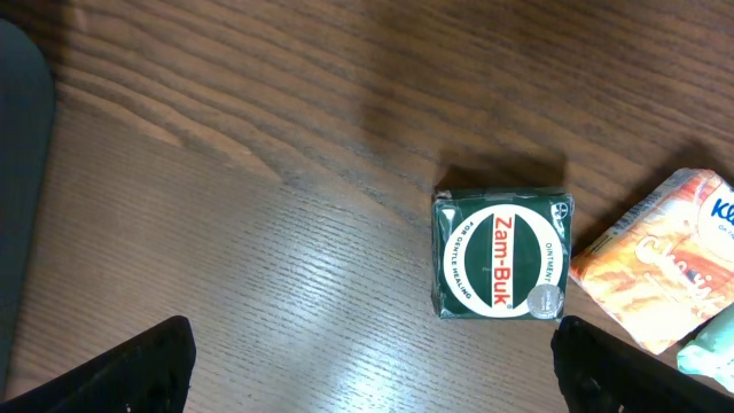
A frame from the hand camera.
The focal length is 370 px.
Would a person facing the camera need to reach to their left to get the orange packet located at (x=654, y=270)?
yes
If the right half of the photo were blacked out, could you still see the orange packet located at (x=654, y=270)?
no
